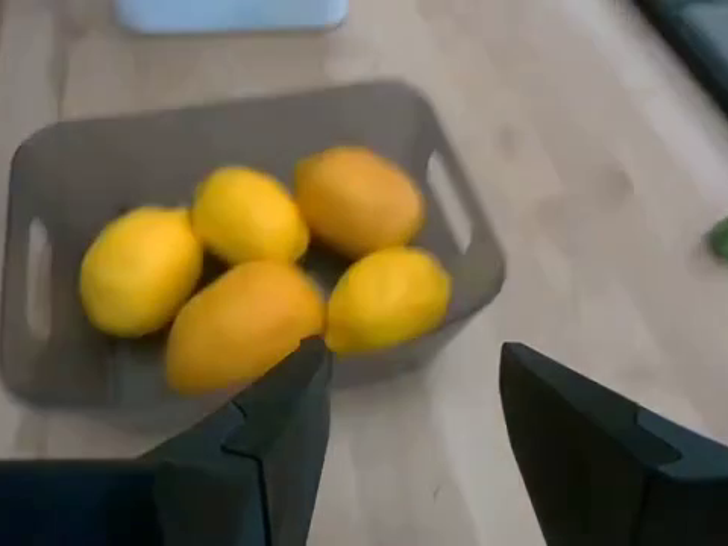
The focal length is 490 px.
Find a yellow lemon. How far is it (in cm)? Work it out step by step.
Pixel: (246, 219)
Edge pixels: (191, 217), (297, 211)
Span in the image = √((297 − 191)² + (217 − 211)²) = 106 px
Actual span ≈ 5.5 cm
Distance = focal length × actual span ÷ span in the image = 490 × 5.5 ÷ 106 = 25.4 cm
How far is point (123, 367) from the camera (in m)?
0.25
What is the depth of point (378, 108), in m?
0.26
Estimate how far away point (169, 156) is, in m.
0.25
